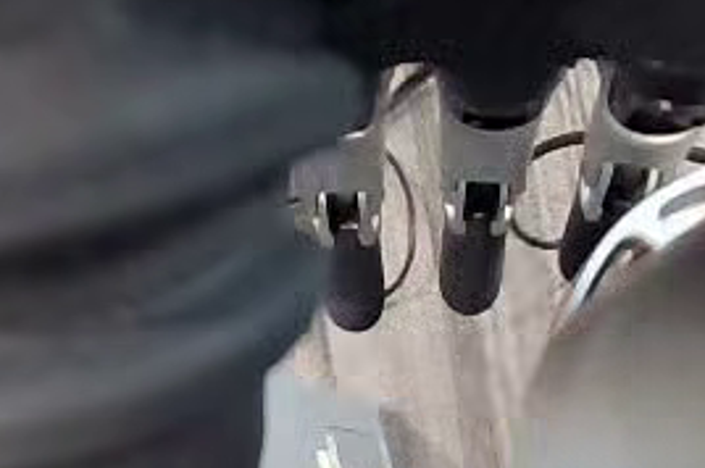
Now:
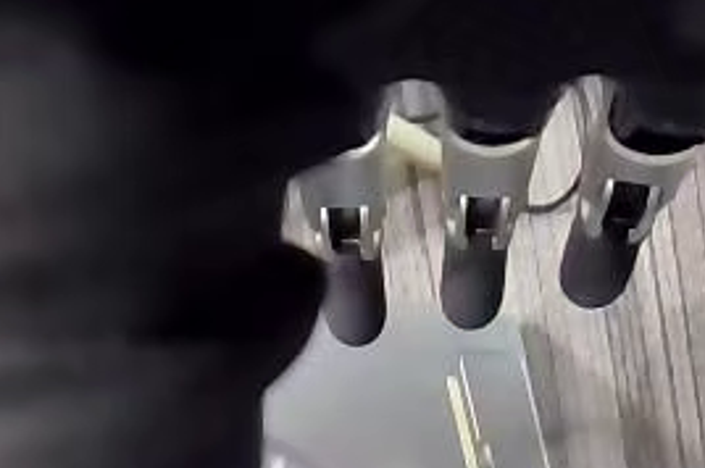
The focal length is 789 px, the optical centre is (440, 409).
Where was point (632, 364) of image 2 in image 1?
[481, 448]
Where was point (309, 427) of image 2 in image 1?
out of view
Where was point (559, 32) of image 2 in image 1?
on the gripper
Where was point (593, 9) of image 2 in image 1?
on the gripper
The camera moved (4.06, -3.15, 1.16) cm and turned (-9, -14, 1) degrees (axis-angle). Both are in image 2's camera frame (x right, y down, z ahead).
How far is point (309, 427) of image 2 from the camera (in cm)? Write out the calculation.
In image 1: out of view, so can't triangulate
Depth by eye ~ 36.8 cm
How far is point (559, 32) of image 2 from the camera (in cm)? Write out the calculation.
In image 1: it moves with the camera, so can't triangulate
Depth by eye ~ 7.8 cm
